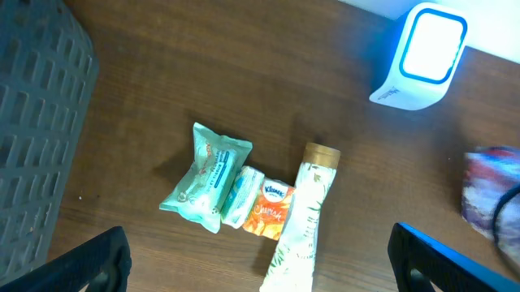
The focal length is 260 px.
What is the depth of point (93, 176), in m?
0.346
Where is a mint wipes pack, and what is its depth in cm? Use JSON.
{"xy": [196, 199], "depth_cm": 31.9}
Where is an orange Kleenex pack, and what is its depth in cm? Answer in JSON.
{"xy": [268, 214], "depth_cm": 34.7}
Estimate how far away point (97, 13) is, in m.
0.361
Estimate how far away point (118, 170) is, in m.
0.351
